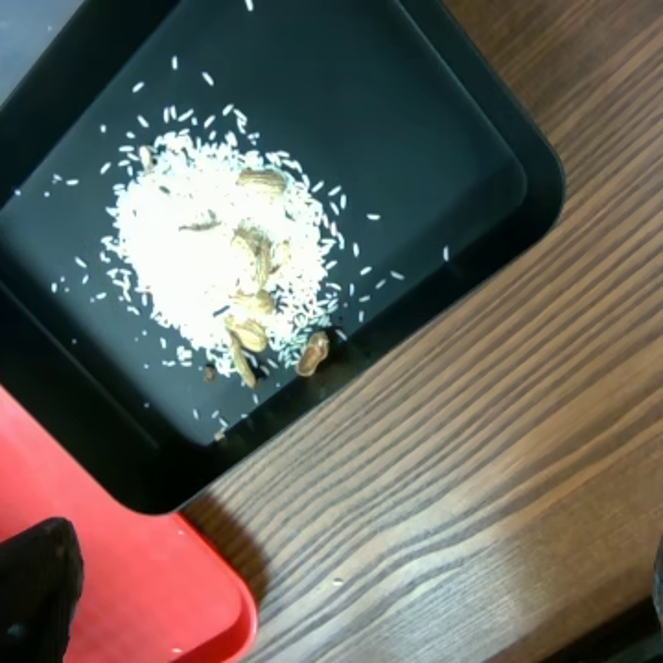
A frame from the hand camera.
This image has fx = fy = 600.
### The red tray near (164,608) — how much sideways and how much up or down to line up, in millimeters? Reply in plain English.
Needs 131 millimeters to the left and 251 millimeters down to point at the red tray.

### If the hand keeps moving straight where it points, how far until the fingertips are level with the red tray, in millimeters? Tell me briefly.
Still 201 millimeters.

